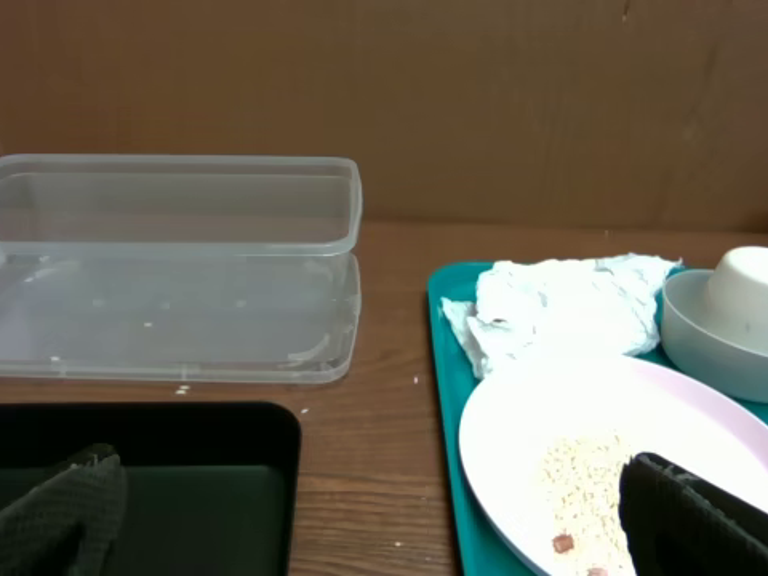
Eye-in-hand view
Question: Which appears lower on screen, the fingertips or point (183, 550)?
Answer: In the photo, point (183, 550) appears lower than the fingertips.

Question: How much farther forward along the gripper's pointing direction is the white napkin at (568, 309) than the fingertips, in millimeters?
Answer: Around 270 millimeters to go.

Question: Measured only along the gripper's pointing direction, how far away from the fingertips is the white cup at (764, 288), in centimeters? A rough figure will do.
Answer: Still 22 centimeters.

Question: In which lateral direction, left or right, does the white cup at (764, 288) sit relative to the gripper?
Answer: Right.

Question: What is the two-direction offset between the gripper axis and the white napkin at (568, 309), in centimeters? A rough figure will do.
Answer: You'd move 14 centimeters to the right and 11 centimeters down.

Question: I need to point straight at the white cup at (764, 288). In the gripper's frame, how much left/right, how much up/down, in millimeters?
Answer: To line the gripper up with the white cup at (764, 288) in its own frame, it should move 246 millimeters to the right and 71 millimeters down.

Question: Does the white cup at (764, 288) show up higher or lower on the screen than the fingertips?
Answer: The white cup at (764, 288) is higher in the shot.

